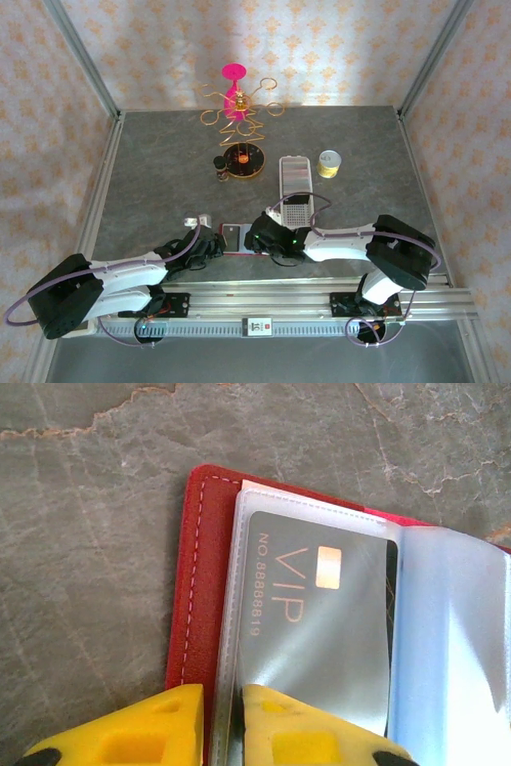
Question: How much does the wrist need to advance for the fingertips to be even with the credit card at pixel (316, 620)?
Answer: 1.9cm

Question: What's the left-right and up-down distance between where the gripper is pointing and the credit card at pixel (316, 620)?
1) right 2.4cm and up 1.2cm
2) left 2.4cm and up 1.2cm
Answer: 1) right 2.4cm and up 1.2cm

